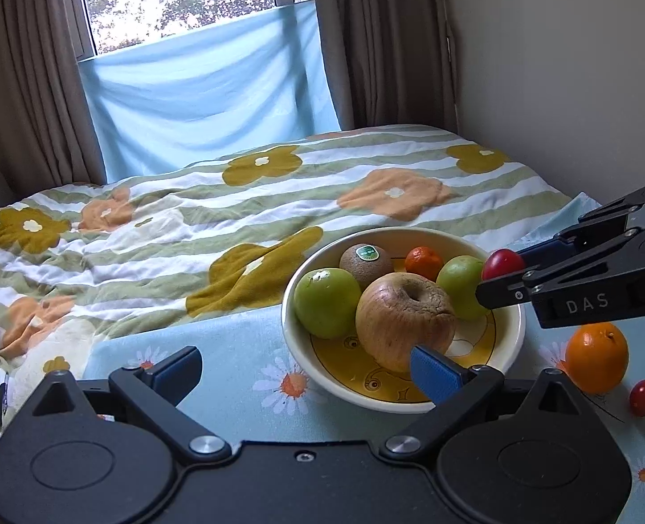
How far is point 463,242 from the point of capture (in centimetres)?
30.4

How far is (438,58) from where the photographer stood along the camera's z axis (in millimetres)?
1199

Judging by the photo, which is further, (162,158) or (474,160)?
(162,158)

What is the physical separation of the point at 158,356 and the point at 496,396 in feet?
0.950

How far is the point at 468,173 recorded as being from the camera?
0.885 m

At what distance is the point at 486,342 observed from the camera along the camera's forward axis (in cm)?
24.3

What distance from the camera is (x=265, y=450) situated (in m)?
0.059

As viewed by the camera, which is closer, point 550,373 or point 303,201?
point 550,373

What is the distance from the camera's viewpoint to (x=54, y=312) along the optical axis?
0.631 m

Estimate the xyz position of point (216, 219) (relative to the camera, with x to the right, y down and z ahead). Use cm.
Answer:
(-28.0, -11.4, 84.9)

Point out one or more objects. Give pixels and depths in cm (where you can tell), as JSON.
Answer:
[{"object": "striped flower quilt", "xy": [221, 214], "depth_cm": 85.9}, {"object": "wrinkled brown apple", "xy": [404, 316], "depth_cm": 20.2}, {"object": "blue daisy cloth", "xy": [230, 366], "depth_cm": 26.7}, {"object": "window", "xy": [186, 5]}, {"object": "cream bowl", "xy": [297, 344], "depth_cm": 23.7}, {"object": "small mandarin", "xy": [423, 261], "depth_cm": 28.9}]

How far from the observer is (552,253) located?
0.581 feet

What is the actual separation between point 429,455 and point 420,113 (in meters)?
1.568

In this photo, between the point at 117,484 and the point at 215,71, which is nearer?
the point at 117,484

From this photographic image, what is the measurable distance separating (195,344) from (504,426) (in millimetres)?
283

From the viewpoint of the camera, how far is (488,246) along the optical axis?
2.011 feet

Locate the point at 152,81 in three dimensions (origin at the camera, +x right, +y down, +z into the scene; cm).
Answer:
(-74.5, -81.9, 117.9)

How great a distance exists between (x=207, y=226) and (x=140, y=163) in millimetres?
870
